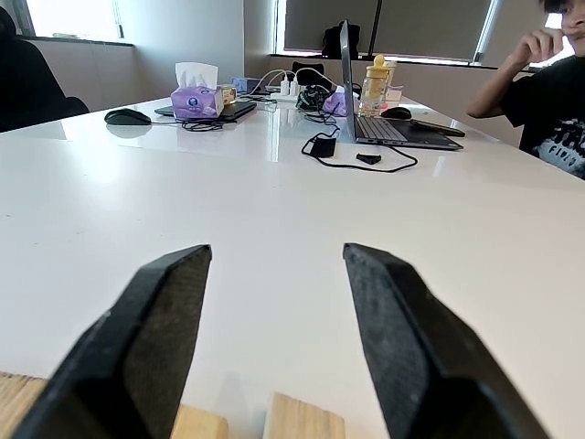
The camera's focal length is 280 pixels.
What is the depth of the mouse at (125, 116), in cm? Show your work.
True size ≈ 9.8 cm
Endpoints: (105, 116), (147, 116)
Size in the image = 147 − 105 = 42 px
Distance = focal length × true size / size in the image = 280 × 9.8 / 42 = 65.3 cm
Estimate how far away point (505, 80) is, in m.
0.75
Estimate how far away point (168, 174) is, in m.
0.42
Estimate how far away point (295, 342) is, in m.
0.18
